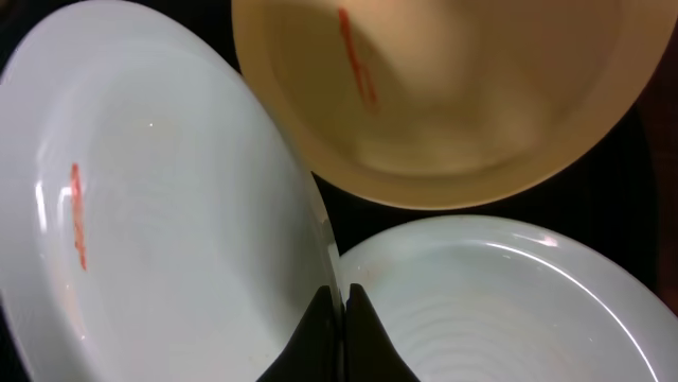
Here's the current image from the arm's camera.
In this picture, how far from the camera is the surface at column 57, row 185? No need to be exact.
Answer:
The surface at column 57, row 185 sits about 6 inches away.
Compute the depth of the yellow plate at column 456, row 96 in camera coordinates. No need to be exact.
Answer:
7 inches, roughly.
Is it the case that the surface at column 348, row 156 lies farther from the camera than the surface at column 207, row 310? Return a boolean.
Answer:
true
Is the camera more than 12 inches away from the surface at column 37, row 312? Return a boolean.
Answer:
false
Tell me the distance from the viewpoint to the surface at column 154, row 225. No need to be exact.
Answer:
Around 6 inches.
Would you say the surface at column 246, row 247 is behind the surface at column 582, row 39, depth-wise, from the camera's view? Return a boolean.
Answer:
false
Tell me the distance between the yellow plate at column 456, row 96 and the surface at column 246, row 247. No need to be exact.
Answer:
I'd say 5 inches.
